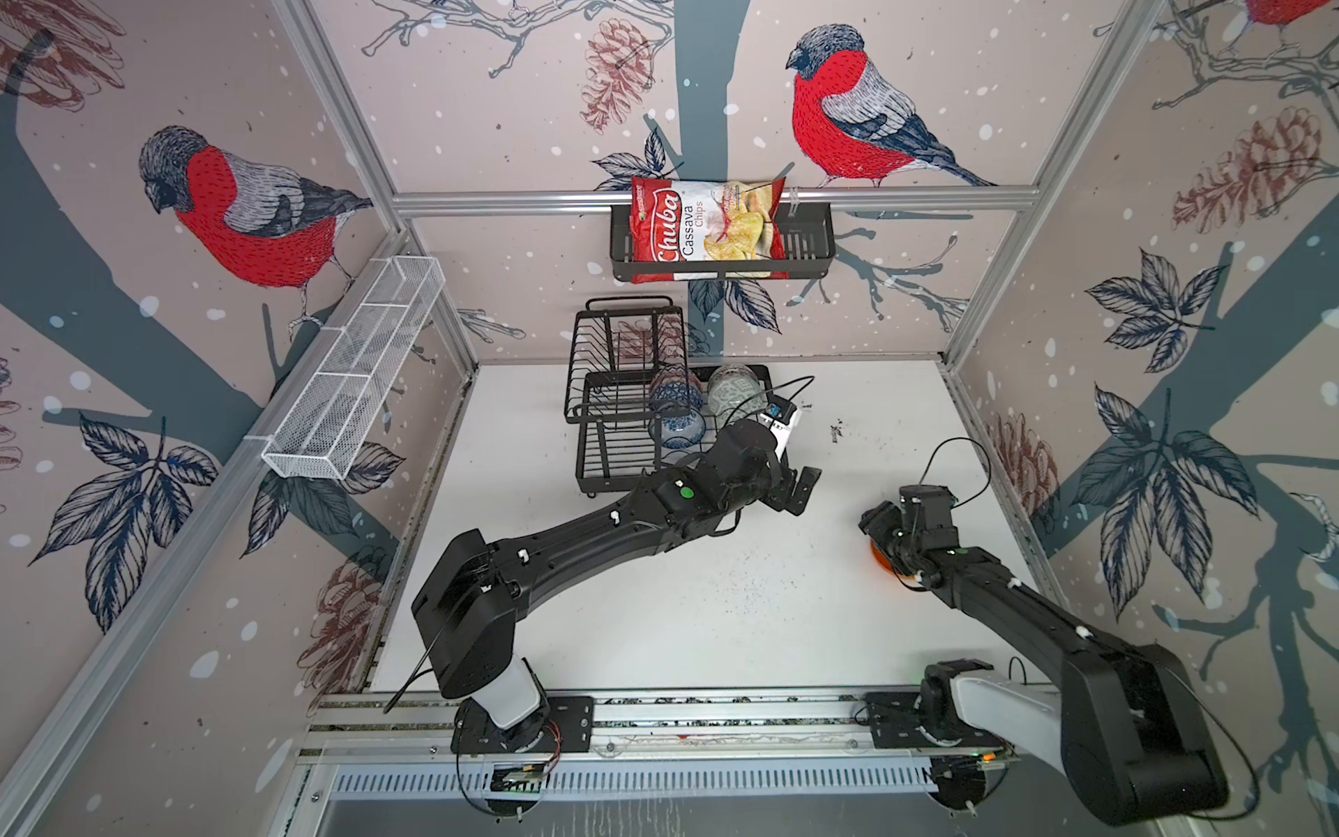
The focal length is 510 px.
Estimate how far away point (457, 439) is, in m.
1.107
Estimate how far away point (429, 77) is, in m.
0.832
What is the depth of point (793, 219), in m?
0.973
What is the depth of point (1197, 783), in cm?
40.0
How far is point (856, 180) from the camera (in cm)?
97.0
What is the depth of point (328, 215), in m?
0.830
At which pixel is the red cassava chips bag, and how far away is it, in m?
(673, 220), 0.908 m
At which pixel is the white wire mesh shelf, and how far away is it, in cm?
(329, 419), 73.0 cm
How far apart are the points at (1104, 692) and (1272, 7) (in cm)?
78.8
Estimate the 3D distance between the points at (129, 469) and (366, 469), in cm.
38.2
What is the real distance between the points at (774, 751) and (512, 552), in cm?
52.9
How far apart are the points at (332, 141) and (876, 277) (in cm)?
107.5
